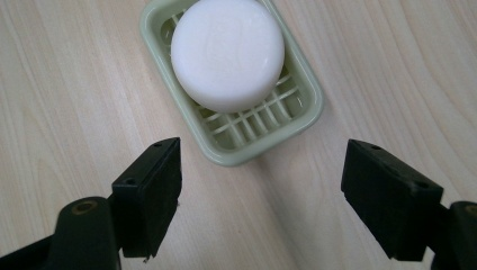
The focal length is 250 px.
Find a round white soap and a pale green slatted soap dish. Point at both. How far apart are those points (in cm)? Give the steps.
Round white soap: at (226, 53), depth ≈ 13.0 cm
Pale green slatted soap dish: at (287, 128), depth ≈ 14.8 cm
Offset across the image ≈ 5.3 cm
Depth offset = 14.8 - 13.0 = 1.8 cm
Straight-line distance = √(offset across the image² + depth offset²) = √(5.3² + 1.8²) = 5.6 cm
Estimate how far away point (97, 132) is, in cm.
18.7
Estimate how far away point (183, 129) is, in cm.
18.4
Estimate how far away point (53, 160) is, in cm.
18.6
